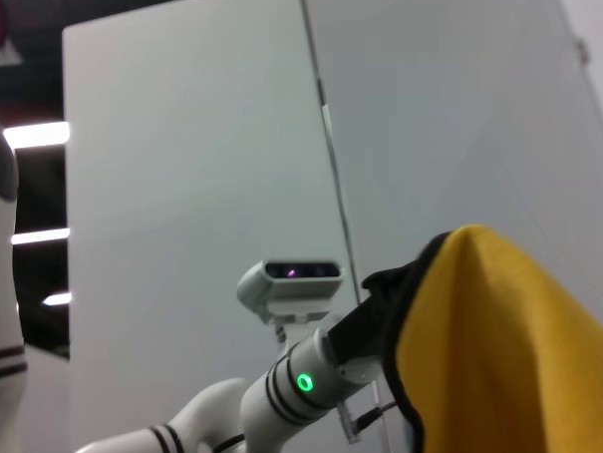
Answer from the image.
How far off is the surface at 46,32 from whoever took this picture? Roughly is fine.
327 cm
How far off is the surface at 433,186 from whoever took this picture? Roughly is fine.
83 cm
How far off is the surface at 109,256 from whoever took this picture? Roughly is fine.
85 cm
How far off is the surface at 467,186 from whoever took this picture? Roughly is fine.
82 cm
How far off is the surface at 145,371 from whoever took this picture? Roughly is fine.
78 cm
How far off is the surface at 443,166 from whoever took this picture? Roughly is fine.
84 cm
